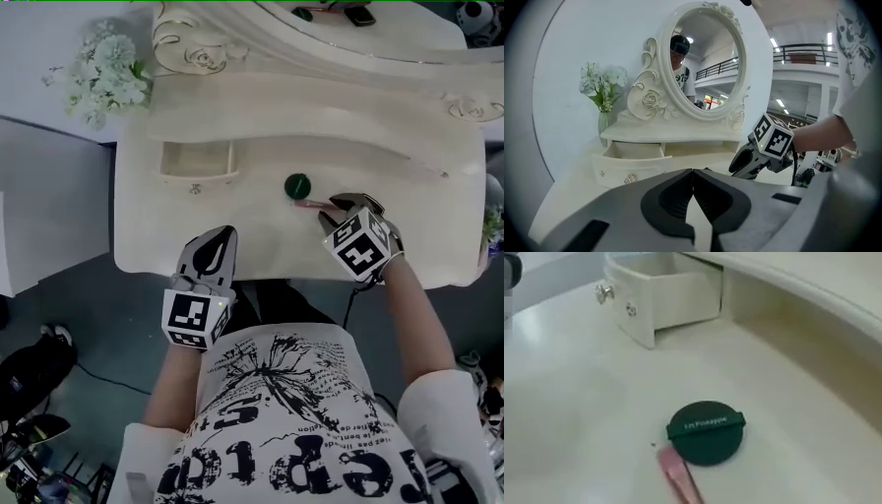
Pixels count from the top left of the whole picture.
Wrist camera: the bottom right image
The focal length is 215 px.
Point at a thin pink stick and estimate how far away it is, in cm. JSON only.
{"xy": [687, 490], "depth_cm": 13.4}
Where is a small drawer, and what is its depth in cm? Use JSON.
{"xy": [664, 295], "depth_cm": 20.7}
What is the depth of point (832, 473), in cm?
14.0
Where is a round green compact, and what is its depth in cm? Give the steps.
Pixel: (708, 435)
Edges: (667, 433), (742, 433)
Apparent size = 742 - 667 = 75 px
Physical size ≈ 5.4 cm
Distance from the camera = focal length * physical size / apparent size = 215 * 5.4 / 75 = 15.5 cm
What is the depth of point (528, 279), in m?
0.628
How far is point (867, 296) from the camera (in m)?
0.119
